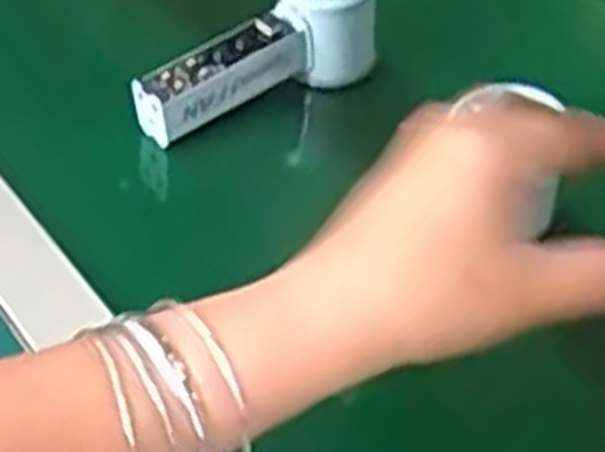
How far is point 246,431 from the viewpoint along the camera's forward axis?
35.7 cm

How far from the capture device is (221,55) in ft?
2.052

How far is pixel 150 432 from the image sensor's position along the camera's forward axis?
34.3 centimetres

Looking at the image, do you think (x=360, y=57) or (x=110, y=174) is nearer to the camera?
(x=360, y=57)

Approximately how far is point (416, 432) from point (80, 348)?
9.92 inches

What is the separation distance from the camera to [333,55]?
26.06 inches

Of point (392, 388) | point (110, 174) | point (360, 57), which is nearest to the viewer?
point (392, 388)

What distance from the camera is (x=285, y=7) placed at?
2.111 ft

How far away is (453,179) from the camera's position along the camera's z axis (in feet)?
1.228

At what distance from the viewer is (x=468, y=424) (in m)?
0.571

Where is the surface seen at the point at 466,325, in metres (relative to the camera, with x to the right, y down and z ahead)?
(0.051, 0.031, 0.361)

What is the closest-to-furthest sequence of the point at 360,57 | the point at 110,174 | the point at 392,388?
the point at 392,388 < the point at 360,57 < the point at 110,174

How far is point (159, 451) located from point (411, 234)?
0.104 metres

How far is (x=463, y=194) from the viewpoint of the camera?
37.1 centimetres

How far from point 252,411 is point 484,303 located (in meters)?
0.080

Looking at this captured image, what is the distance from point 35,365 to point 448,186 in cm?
14.1

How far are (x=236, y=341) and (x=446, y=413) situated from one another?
0.780ft

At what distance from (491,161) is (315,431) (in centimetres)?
21.7

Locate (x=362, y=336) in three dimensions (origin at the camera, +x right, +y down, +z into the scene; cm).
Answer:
(1.8, 3.4, 35.6)

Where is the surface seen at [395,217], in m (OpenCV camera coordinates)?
(0.030, -0.002, 0.376)

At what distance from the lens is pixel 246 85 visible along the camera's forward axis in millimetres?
641
